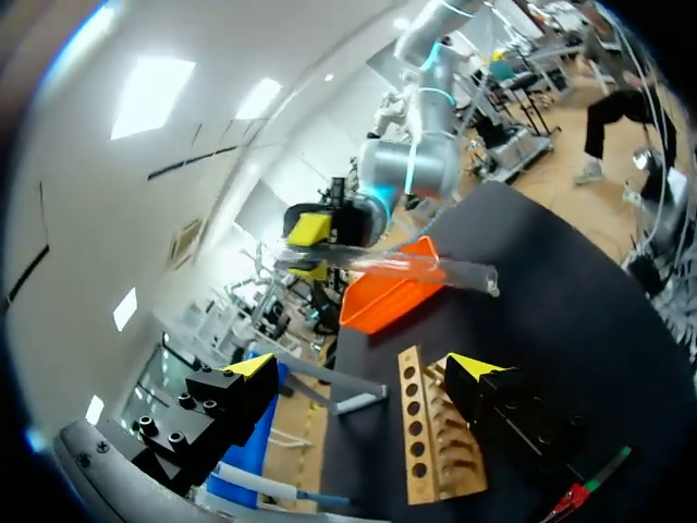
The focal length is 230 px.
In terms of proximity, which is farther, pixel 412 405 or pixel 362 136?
pixel 362 136

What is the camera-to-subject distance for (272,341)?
291.8cm

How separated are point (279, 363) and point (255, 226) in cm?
624.6

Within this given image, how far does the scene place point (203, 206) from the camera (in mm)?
3255

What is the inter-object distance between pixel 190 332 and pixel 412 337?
188.95 inches

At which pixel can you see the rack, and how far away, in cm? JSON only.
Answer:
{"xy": [430, 437], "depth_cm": 22.1}

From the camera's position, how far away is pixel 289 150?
4.607 m

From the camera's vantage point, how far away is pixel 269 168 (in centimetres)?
485.9

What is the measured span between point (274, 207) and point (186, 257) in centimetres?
257.6

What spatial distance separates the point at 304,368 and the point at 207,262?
18.945ft

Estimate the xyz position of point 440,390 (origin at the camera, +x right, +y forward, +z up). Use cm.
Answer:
(11.5, 28.4, -16.7)

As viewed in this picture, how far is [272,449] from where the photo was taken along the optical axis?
1.898 metres

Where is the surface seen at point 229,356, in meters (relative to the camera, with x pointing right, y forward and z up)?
(-2.533, 3.777, -1.632)

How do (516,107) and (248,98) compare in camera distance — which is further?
(516,107)

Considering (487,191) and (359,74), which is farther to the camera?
(359,74)

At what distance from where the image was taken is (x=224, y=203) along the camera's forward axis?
3911 millimetres

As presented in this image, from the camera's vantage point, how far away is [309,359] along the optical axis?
8.676 ft

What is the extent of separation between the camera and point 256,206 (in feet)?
17.983

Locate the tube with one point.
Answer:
[381,265]
